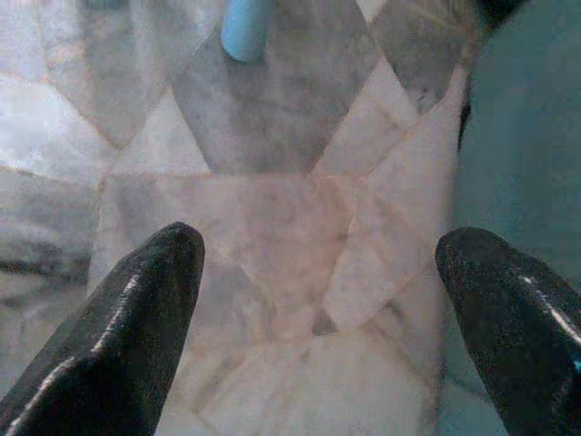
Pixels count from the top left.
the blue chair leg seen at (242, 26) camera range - 66.2 centimetres
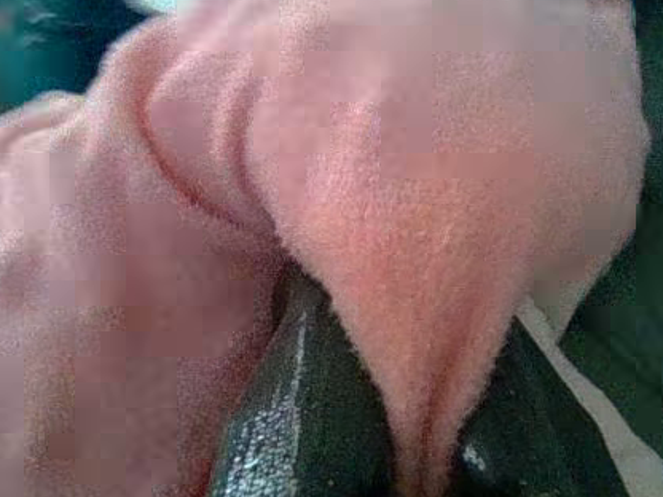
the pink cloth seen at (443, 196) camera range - 6.6 centimetres
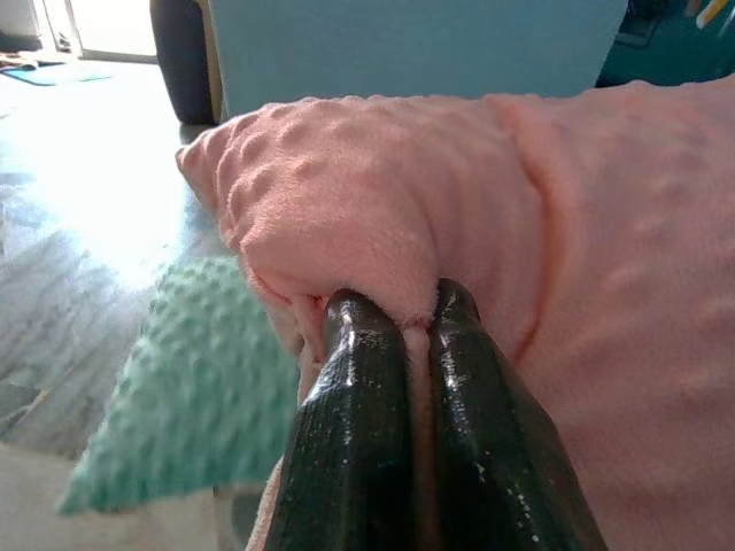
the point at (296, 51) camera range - 40.2 centimetres
